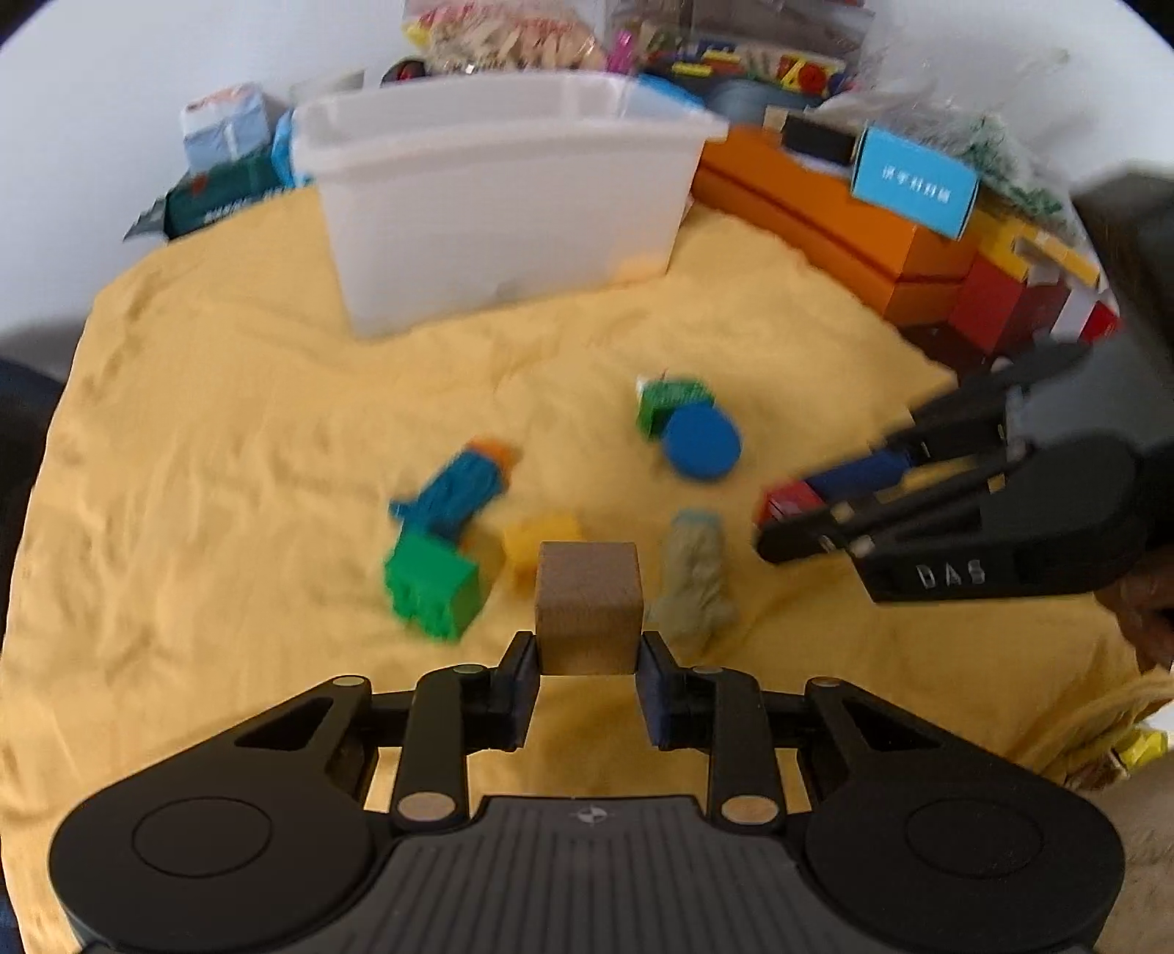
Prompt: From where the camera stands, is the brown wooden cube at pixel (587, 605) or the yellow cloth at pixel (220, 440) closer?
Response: the brown wooden cube

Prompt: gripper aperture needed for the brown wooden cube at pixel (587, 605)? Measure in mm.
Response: 28 mm

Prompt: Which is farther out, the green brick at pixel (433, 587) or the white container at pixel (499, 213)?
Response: the white container

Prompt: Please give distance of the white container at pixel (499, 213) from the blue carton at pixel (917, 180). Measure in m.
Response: 0.324 m

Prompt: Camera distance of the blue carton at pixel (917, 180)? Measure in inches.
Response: 12.2 in

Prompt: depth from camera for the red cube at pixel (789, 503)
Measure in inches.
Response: 8.2 in

